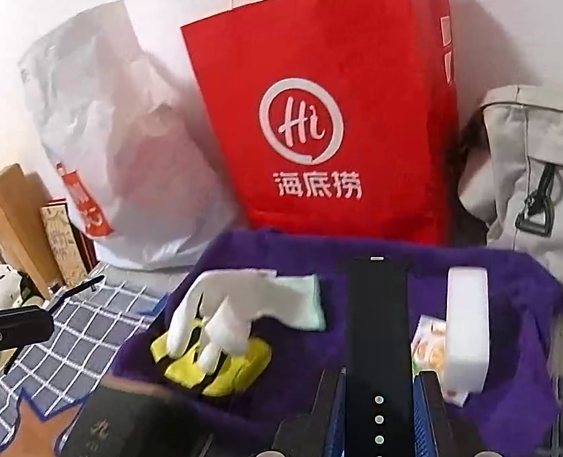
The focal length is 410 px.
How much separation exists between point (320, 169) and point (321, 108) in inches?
2.45

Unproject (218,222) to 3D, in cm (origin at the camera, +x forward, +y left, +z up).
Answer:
(49.7, 7.7, 0.8)

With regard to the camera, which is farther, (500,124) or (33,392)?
(33,392)

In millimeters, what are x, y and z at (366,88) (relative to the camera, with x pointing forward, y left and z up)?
(320, -65, 116)

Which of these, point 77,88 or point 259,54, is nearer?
point 259,54

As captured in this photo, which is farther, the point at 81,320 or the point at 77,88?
the point at 81,320

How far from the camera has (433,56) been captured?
31.0cm

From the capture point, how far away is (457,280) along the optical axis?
277mm

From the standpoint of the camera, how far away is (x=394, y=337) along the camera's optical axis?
0.408ft

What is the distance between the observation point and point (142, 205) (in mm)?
446

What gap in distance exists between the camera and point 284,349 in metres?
0.350

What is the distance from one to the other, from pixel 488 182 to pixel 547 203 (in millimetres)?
62

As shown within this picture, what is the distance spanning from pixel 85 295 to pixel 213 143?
0.270 meters

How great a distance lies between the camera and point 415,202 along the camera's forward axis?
359 mm

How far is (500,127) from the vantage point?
300mm

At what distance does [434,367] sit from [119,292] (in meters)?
0.399

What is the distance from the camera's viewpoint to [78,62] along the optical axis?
0.368 metres
